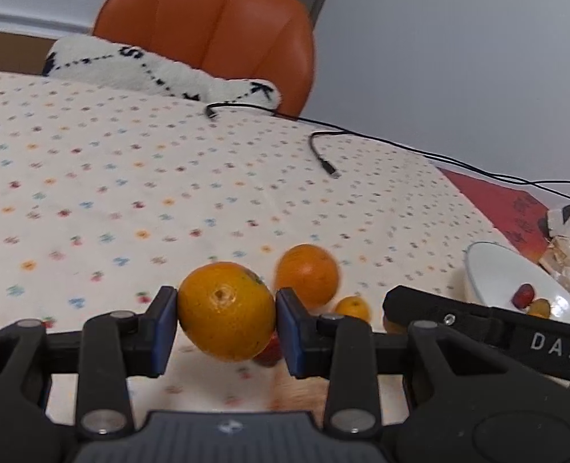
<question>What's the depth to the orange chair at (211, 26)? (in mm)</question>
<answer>The depth is 850 millimetres.</answer>
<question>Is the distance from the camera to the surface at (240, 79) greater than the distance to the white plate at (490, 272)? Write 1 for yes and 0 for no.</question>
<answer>1</answer>
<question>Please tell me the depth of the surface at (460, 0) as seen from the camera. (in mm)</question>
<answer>Estimated at 1125 millimetres.</answer>
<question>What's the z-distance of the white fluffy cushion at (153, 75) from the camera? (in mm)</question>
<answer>Depth: 747 millimetres.</answer>
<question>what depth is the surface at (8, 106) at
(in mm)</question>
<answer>It's roughly 314 millimetres from the lens.</answer>
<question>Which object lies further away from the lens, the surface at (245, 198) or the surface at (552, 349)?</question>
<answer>It would be the surface at (245, 198).</answer>
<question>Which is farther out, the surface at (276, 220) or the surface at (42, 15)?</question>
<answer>The surface at (42, 15) is further away.</answer>
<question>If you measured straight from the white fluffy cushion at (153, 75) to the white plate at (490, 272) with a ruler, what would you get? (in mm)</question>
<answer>Around 671 millimetres.</answer>
